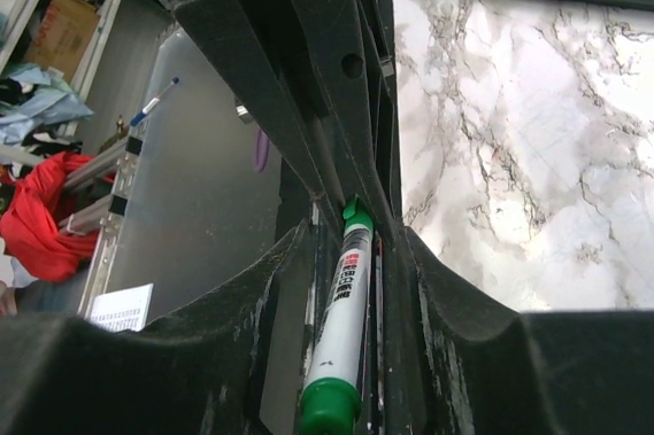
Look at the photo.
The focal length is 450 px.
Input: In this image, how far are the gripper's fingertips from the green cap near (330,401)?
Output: The green cap near (330,401) sits 7.7 centimeters from the gripper's fingertips.
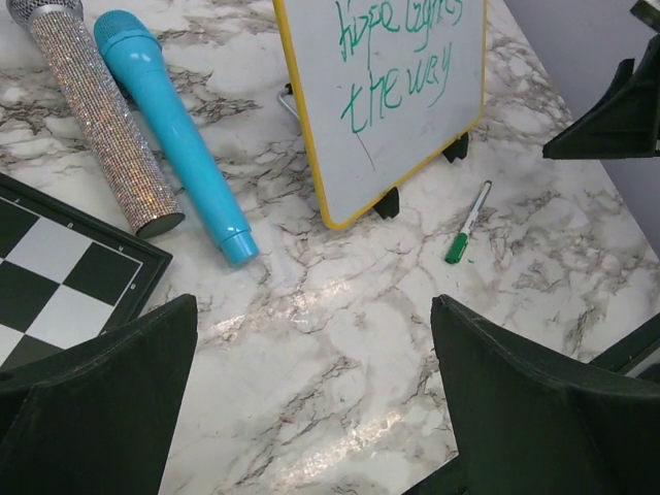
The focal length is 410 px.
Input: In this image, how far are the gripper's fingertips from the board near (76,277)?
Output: The board near (76,277) sits 20.1 centimeters from the gripper's fingertips.
